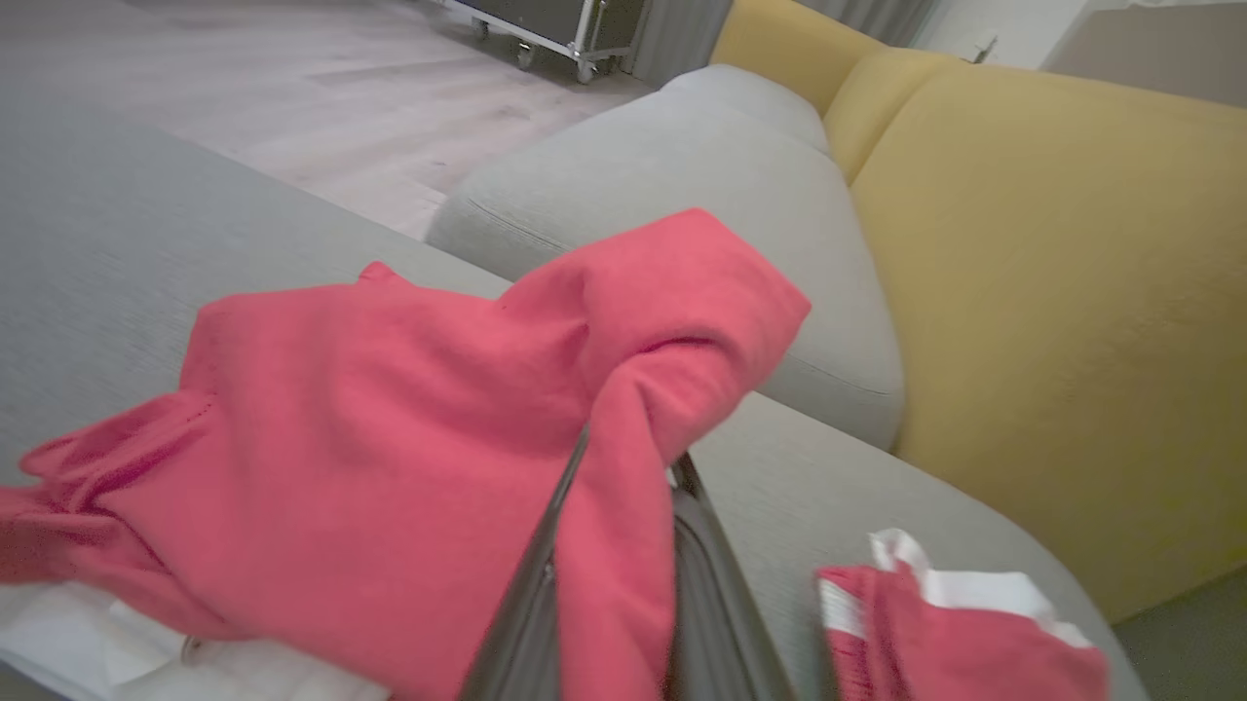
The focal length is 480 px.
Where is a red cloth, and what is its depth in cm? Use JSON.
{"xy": [300, 504], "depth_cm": 10.7}
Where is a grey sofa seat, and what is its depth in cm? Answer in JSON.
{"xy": [703, 147], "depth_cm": 80.5}
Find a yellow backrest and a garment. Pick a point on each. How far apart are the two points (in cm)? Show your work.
Yellow backrest: pixel (1049, 186), depth ≈ 49.7 cm
Garment: pixel (941, 636), depth ≈ 18.0 cm
Gap across the image ≈ 45.9 cm
Depth gap = 49.7 - 18.0 = 31.7 cm
Straight-line distance = sqrt(gap across the image^2 + depth gap^2) = sqrt(45.9^2 + 31.7^2) = 55.8 cm
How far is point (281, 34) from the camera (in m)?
1.595
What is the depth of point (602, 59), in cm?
260.5
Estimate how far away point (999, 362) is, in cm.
45.4
